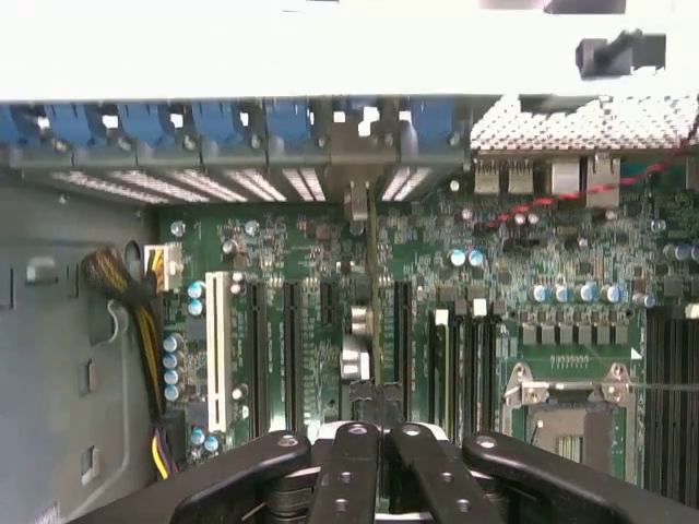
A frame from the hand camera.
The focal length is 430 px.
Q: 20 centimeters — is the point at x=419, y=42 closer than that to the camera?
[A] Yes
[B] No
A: [A] Yes
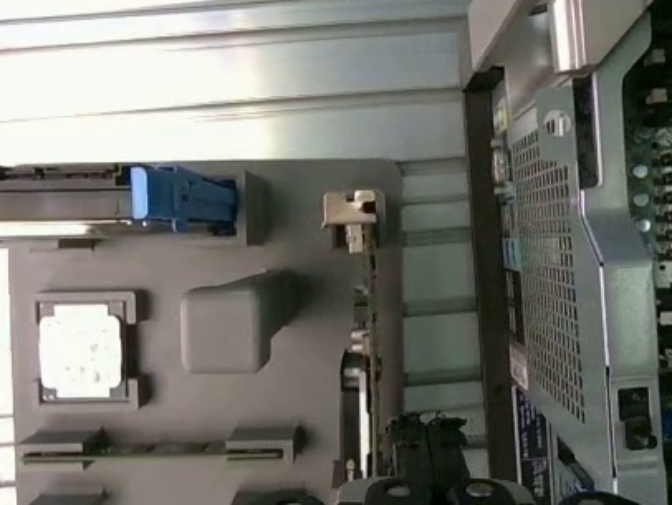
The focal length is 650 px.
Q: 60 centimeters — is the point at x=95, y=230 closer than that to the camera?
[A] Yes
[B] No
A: [A] Yes
